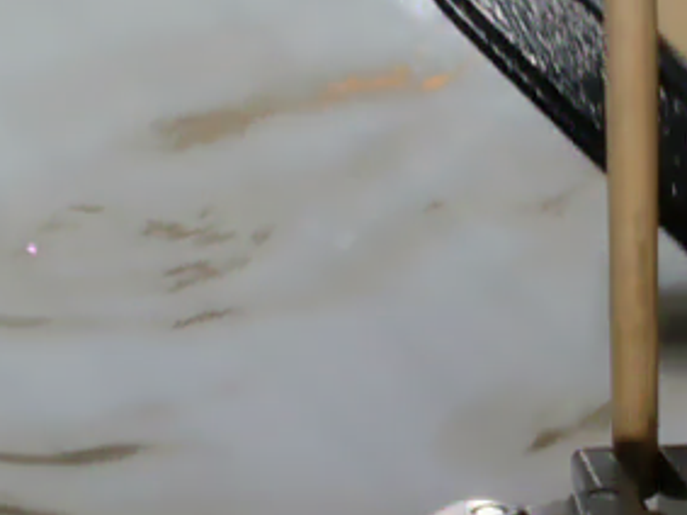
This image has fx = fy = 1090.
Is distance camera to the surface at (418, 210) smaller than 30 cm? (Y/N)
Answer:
N.
